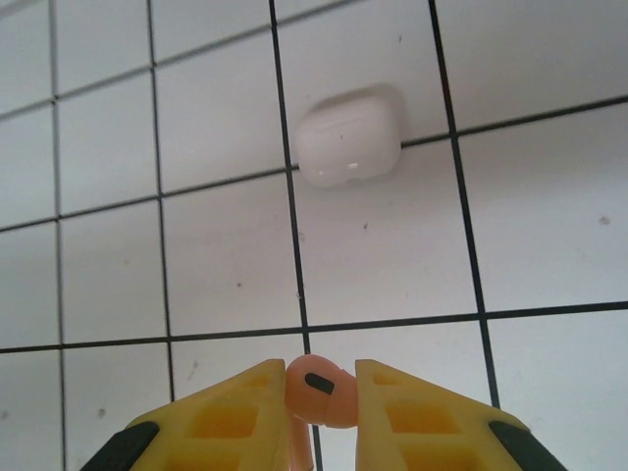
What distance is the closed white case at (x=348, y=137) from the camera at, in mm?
216 mm

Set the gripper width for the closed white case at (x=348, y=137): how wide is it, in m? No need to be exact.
0.06 m

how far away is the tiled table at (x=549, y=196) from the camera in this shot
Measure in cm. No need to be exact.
20 cm

